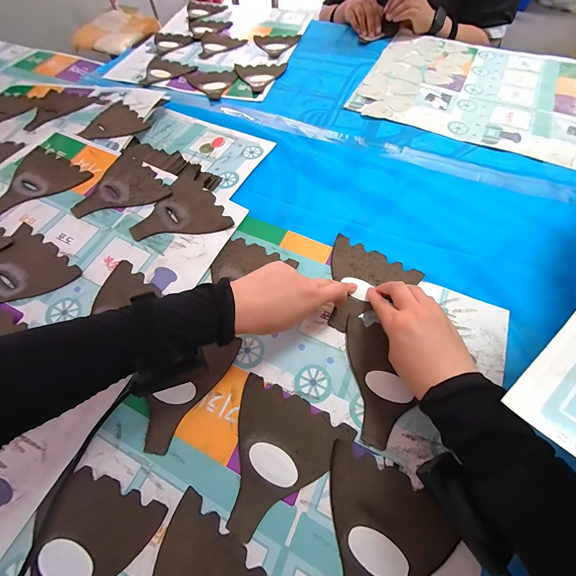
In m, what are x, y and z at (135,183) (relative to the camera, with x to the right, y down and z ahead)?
(-0.229, -0.156, 0.400)

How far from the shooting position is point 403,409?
27.8cm

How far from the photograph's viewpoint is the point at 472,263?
1.180 feet

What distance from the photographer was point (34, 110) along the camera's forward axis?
0.51m

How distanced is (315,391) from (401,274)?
18.7 cm

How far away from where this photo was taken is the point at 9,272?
33.0 centimetres

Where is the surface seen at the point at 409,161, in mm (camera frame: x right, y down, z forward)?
(208, -216, 458)

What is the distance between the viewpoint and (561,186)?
1.385 ft

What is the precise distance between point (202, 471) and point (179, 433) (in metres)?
0.04

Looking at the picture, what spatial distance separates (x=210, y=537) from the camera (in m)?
0.23

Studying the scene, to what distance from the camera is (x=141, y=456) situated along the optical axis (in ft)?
0.88

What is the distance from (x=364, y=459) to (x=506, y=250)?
0.33 m

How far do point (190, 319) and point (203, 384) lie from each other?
0.11 m

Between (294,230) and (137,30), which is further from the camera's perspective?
(137,30)

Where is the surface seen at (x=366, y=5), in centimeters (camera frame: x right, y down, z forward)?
(19.2, -68.9, 65.1)

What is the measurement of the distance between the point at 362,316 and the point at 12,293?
42.6cm

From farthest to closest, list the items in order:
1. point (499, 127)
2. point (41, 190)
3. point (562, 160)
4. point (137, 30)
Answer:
point (137, 30) > point (499, 127) > point (562, 160) > point (41, 190)

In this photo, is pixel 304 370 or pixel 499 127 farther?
pixel 499 127

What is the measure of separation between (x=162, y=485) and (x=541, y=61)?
1.02 metres

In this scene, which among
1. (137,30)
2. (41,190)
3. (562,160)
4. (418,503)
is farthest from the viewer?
(137,30)

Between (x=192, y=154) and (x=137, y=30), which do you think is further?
(x=137, y=30)

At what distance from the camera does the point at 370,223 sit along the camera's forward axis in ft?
1.30

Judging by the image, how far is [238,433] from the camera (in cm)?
27.4
